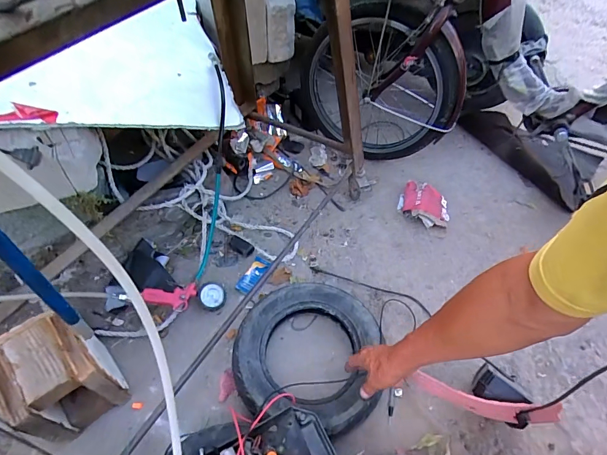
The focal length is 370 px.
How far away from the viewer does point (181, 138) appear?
1016 millimetres

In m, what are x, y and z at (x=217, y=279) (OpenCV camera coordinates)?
(-0.220, 0.133, 0.942)

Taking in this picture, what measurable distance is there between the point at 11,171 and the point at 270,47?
2.980 ft

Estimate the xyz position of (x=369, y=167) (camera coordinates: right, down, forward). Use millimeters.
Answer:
(217, -200, 1218)

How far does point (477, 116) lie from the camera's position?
135.3cm

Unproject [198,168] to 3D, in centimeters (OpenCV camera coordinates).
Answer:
(-28.2, -15.8, 99.1)

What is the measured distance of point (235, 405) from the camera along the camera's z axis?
758mm

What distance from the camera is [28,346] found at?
629 millimetres

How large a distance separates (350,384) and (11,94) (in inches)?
33.60

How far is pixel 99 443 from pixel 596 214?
0.856 metres

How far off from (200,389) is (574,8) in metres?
2.818

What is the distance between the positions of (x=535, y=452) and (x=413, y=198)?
2.179ft

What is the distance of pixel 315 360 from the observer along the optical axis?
826 millimetres

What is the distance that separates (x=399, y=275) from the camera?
982 mm

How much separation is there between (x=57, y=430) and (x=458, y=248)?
100.4 cm

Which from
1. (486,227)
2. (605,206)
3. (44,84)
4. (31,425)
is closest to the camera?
(605,206)

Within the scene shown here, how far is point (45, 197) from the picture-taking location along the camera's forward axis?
300mm

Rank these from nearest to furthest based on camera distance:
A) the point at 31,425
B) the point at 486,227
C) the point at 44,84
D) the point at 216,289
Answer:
1. the point at 31,425
2. the point at 44,84
3. the point at 216,289
4. the point at 486,227

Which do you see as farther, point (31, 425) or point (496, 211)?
point (496, 211)

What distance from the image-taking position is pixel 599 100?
0.930 m

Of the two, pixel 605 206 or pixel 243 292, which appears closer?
pixel 605 206

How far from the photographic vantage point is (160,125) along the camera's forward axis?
2.597 ft
